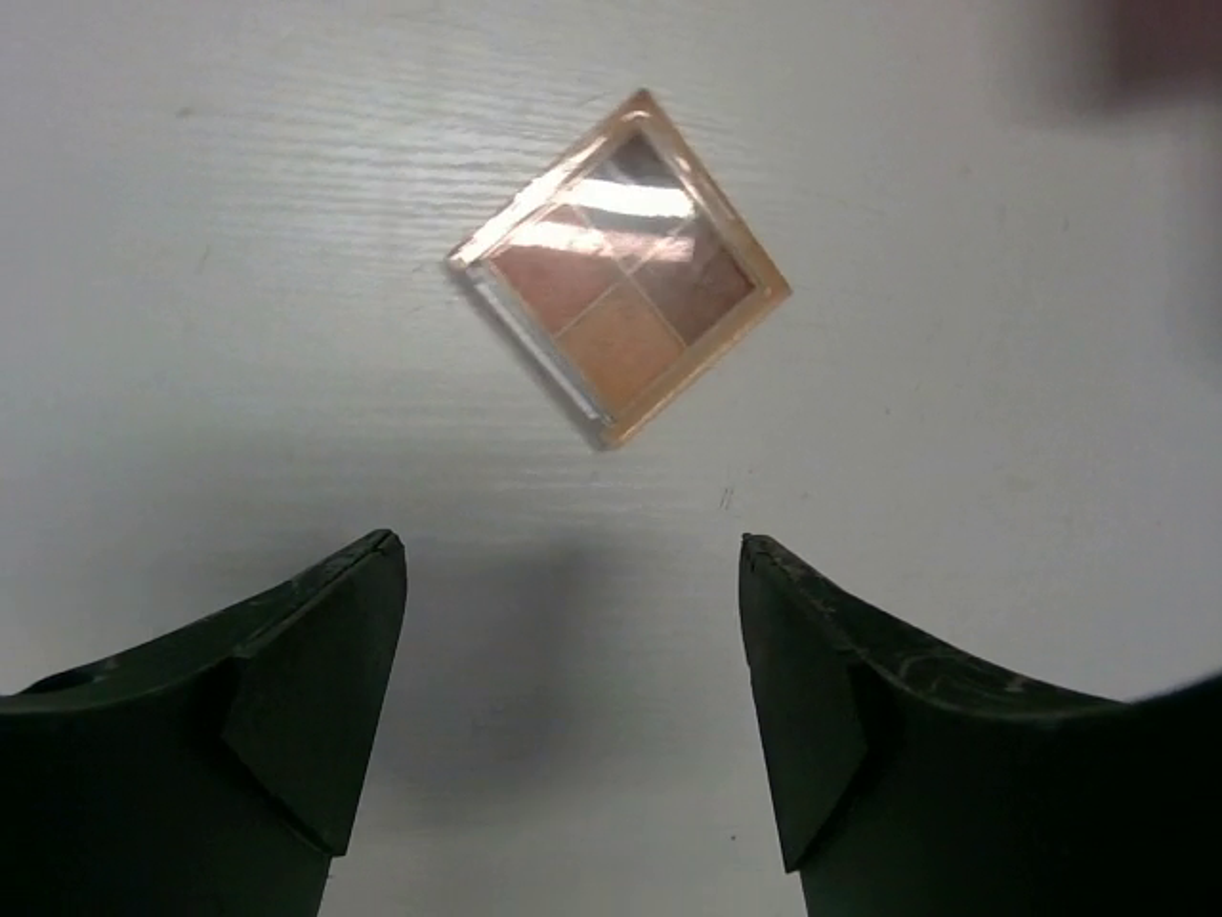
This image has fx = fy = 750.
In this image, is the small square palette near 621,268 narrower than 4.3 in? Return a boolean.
True

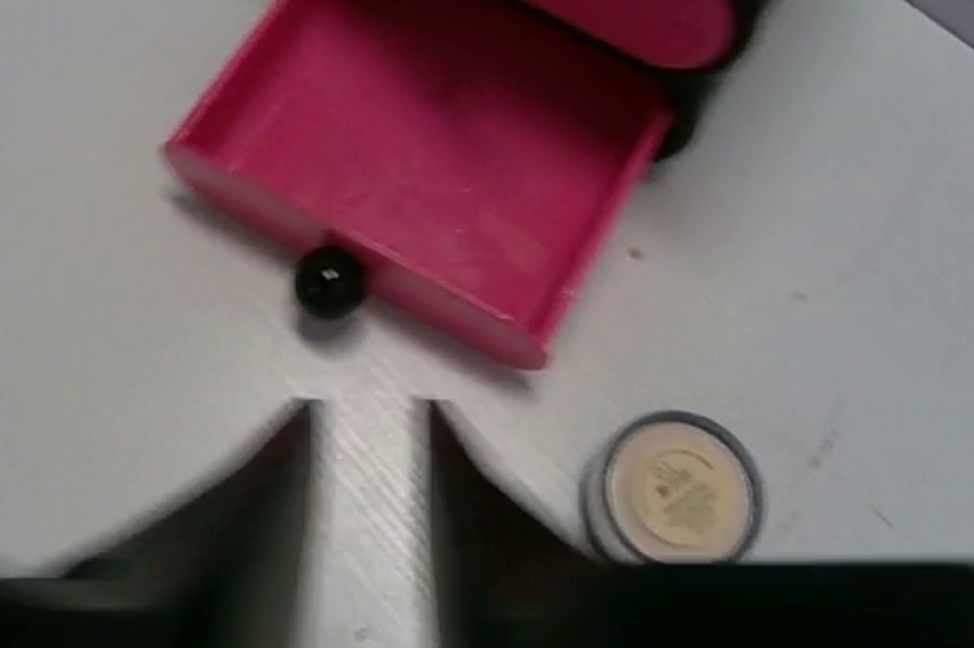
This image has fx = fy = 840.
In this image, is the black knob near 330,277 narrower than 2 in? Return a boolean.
True

